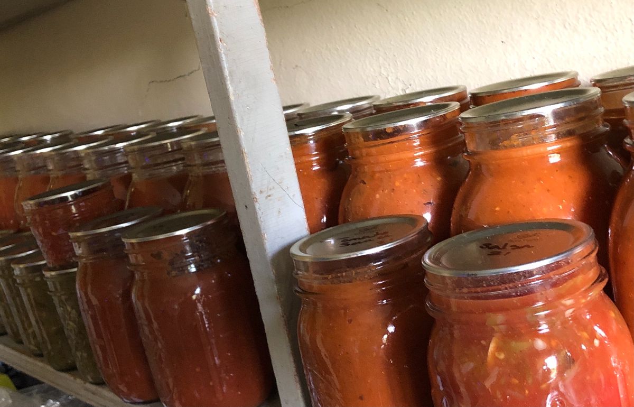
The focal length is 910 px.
Query: How far from the camera would you say the glass jar at pixel (112,302) is?
Result: 73.8 cm
Query: How far from the camera would you say pixel (408,329) is?
Result: 55.9 cm
Query: How far from the camera would you say pixel (489,145) is?
Result: 56.2 cm
Query: How far from the camera would you say the silver metal lid at pixel (507,248) is?
Result: 52.1 cm
Query: How far from the camera would you say the green salsa jar at pixel (73,321) is?
Result: 81.6 cm
Query: How far from the camera would you say the red salsa in jar at pixel (66,216) is?
Result: 78.8 cm
Query: In this picture, how far from the camera is pixel (205,28)?
Result: 58.3 cm
